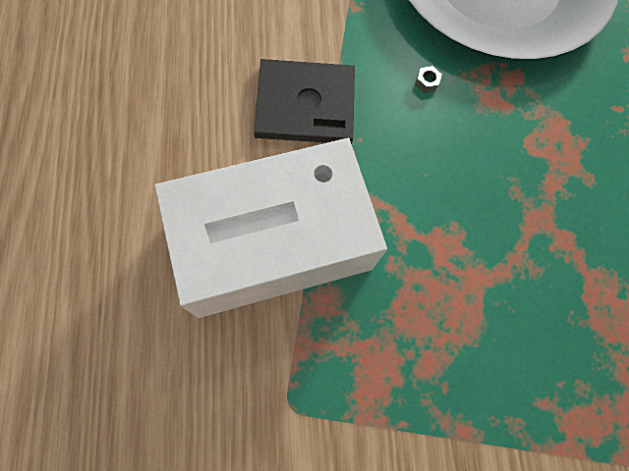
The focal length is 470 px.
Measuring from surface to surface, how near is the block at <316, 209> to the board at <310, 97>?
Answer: 3 centimeters
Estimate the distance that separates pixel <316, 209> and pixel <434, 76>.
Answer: 19 centimeters
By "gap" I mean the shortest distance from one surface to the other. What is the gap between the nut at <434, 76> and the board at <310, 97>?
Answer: 6 centimeters
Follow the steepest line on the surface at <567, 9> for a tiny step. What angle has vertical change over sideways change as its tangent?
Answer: 20 deg
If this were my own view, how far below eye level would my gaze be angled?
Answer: 73 deg
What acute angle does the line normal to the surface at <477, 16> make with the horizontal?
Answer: 89 deg
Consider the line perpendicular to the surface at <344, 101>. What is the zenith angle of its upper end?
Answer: 0 deg
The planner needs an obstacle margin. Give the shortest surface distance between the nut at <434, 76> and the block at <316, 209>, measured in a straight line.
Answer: 11 centimeters
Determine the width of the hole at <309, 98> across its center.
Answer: 2 centimeters
